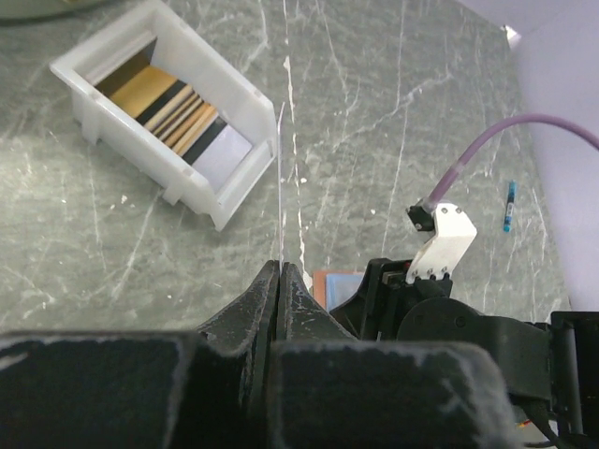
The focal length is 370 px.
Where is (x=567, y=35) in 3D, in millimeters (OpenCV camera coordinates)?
(593, -424, 801)

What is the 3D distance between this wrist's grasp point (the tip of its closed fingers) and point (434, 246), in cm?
19.2

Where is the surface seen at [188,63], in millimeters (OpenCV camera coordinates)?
(-107, -160, 354)

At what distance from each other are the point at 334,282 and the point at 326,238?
5.6 centimetres

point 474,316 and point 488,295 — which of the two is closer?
point 474,316

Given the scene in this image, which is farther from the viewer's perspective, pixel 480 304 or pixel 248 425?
pixel 480 304

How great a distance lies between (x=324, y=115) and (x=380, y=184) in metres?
0.124

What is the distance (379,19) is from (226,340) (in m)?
0.673

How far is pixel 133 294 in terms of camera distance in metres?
0.331

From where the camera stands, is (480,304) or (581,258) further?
(581,258)

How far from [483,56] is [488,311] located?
53.5 cm

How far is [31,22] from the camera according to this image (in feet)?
1.117

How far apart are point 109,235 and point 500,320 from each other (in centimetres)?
31.5

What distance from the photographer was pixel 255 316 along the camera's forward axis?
0.294 feet

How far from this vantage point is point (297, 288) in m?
0.111

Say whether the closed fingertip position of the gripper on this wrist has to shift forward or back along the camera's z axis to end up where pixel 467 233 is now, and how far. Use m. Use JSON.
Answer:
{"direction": "forward", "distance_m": 0.167}

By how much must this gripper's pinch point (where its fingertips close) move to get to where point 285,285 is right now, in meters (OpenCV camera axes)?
(-0.005, -0.001, -0.036)

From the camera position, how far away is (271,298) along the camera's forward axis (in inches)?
4.03

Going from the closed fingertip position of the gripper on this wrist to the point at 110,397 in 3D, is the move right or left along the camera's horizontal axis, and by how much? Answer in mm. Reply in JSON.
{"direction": "left", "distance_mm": 17}

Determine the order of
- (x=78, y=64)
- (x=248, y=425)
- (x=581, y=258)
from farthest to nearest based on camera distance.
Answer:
(x=581, y=258), (x=78, y=64), (x=248, y=425)

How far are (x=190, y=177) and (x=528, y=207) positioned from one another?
0.676m

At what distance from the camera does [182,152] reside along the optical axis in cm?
36.2

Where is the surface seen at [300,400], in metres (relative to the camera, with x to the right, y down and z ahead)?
(0.000, 0.015, 0.031)

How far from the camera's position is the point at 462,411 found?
0.030 m

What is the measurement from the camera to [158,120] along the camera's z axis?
1.156 feet

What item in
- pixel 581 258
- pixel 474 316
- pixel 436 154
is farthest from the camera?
pixel 581 258

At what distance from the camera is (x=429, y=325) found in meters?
0.223
